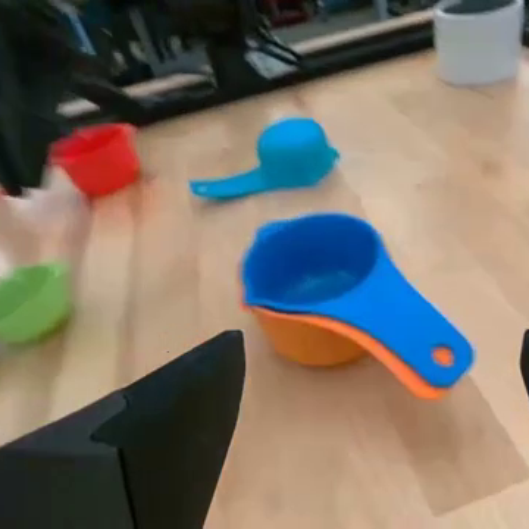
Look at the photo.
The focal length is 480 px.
In which lateral direction, left or right, does the light blue cup near x=299, y=156 sit relative to the gripper? Answer: left
Tell me the along-axis distance from the gripper's tips to the red cup near x=96, y=155. (Unit: mm) Leave out the unit. Answer: 364
is the gripper right of the red cup near x=96, y=155 Answer: yes
How far should I advance the hand so its fingertips are level with the light blue cup near x=299, y=156? (Unit: mm) Leave out the unit. Answer: 327
